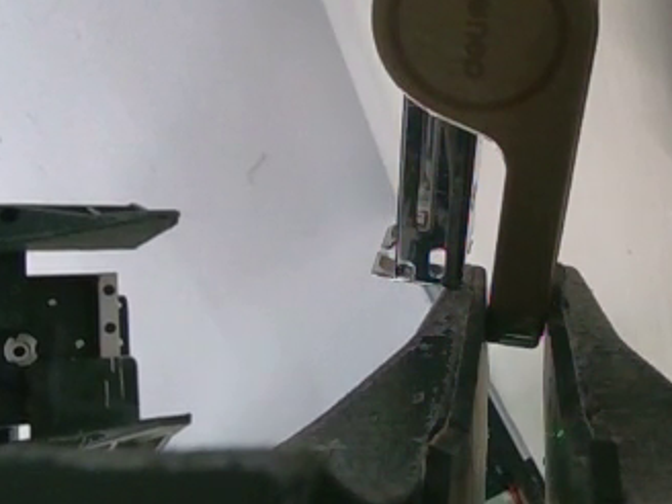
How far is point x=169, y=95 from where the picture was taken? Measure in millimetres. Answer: 837
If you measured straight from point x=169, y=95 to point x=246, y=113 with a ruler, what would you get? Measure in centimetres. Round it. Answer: 7
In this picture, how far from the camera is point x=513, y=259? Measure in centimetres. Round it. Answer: 11
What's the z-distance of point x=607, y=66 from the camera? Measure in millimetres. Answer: 151
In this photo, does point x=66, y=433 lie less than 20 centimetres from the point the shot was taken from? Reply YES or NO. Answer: NO
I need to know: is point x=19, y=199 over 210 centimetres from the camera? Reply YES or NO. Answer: NO
